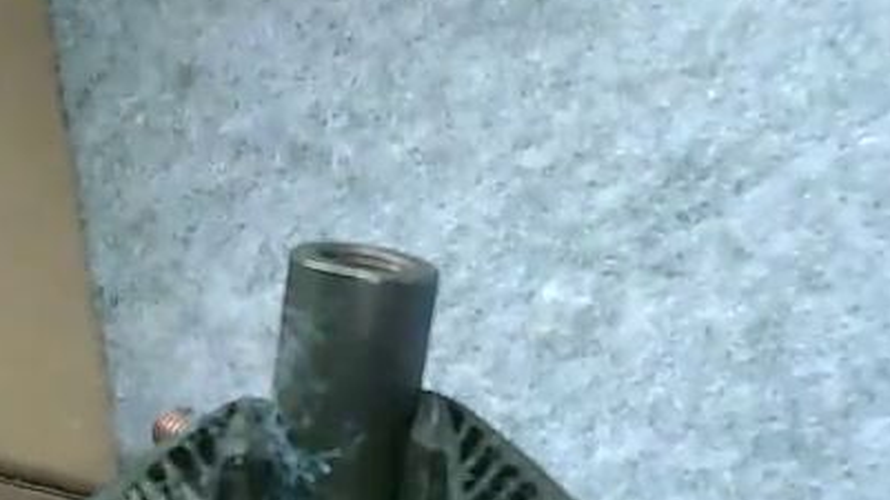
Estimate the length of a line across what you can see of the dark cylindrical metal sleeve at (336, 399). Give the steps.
Physical span ≈ 1.6 cm
Endpoints: (274, 390), (414, 412)
Apparent span = √((414 - 274)² + (412 - 390)²) = 142 px
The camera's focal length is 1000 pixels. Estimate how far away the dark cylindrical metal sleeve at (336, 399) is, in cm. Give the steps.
Depth = focal length · physical span / apparent span = 1000 · 1.6 / 142 = 11.3 cm
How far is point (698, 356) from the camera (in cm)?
16.7
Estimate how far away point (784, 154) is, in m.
0.174
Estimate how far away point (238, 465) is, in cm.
11.1
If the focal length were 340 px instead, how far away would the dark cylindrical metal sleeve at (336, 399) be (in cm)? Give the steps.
Depth = focal length · physical span / apparent span = 340 · 1.6 / 142 = 3.8 cm
